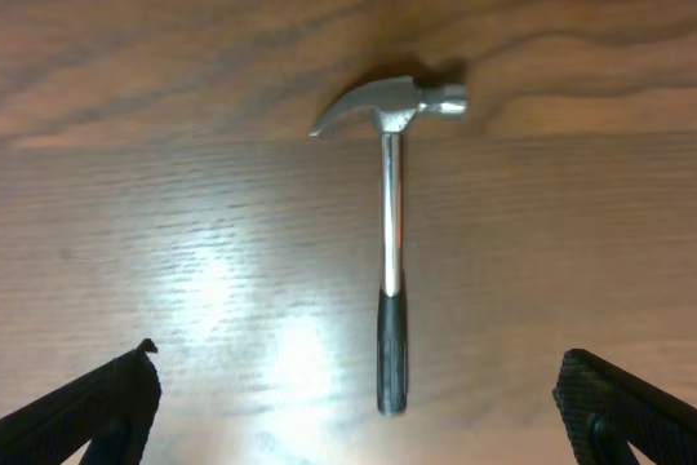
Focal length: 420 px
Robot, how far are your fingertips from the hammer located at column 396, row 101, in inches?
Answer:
About 4.8 in.
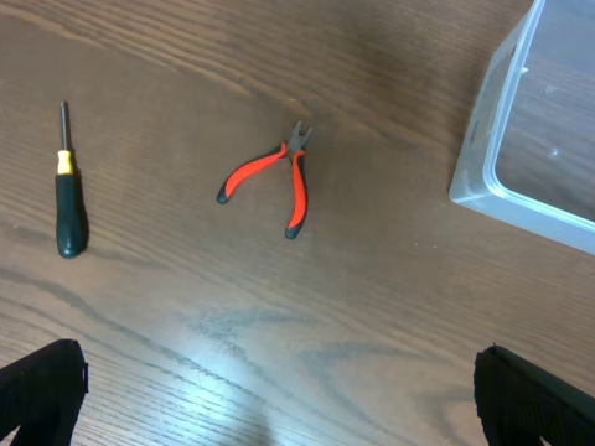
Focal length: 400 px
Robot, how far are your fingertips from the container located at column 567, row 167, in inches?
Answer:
About 16.0 in.
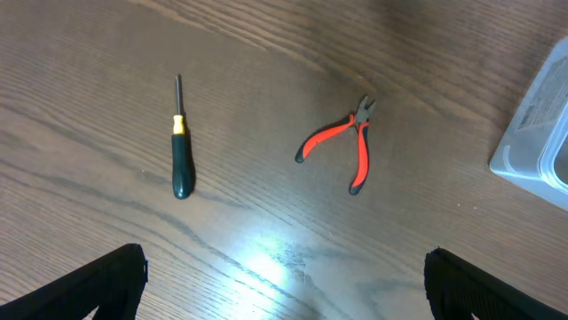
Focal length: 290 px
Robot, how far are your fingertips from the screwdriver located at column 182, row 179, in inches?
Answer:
About 10.6 in.
